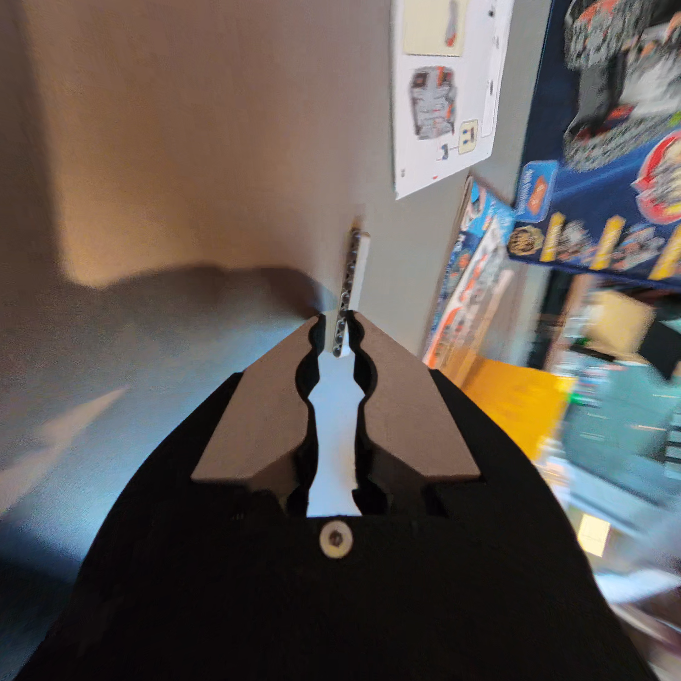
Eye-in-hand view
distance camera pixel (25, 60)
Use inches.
roughly 2.4 in
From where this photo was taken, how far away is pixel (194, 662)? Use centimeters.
roughly 3.8 cm
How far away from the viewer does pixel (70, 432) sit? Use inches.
roughly 3.6 in
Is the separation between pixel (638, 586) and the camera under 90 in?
yes
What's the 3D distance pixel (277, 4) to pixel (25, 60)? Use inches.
roughly 2.9 in
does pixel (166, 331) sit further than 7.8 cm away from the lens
yes
